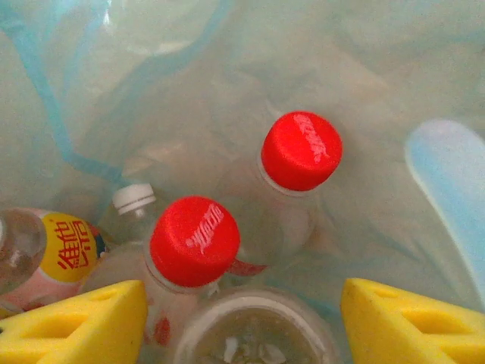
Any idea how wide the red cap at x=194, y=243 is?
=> roughly 2.9 cm
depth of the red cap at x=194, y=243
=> roughly 9.7 cm
